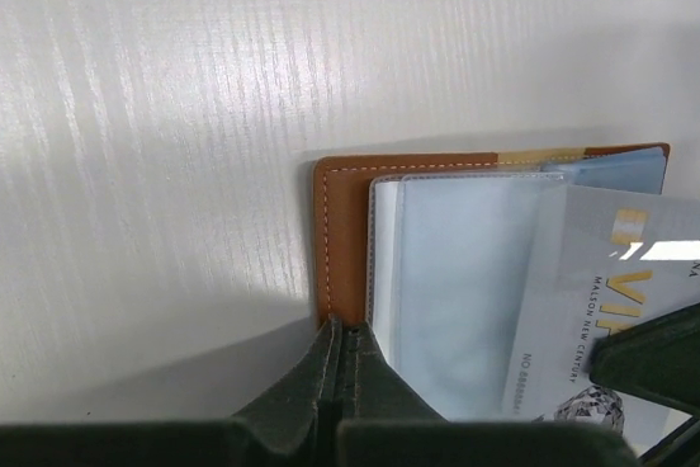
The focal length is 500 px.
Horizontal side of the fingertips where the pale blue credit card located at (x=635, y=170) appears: right
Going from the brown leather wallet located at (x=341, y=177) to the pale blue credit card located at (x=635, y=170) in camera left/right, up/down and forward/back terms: 0.104 meters to the right, 0.010 meters up and 0.037 meters forward.
